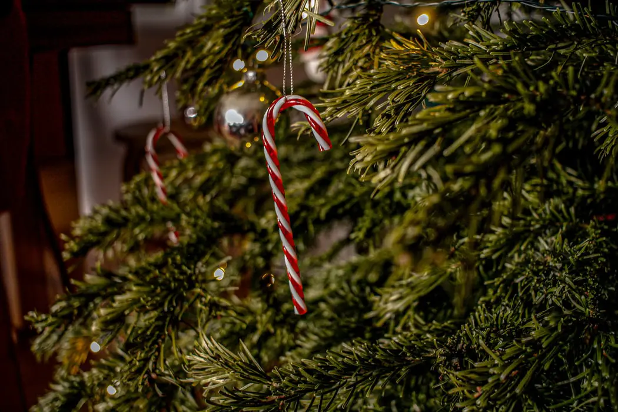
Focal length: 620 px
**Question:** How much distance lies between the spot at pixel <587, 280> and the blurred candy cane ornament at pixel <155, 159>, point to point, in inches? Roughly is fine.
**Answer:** approx. 14 in

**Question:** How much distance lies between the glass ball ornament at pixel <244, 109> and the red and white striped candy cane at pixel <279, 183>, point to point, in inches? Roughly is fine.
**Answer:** approx. 7 in

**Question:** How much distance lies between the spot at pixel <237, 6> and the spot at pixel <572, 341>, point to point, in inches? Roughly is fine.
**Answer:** approx. 11 in

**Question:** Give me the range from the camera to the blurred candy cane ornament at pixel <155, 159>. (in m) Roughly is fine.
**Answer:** approx. 0.52 m

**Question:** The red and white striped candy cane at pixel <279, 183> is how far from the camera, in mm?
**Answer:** approx. 370 mm

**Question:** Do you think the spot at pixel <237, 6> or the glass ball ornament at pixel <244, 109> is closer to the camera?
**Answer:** the spot at pixel <237, 6>

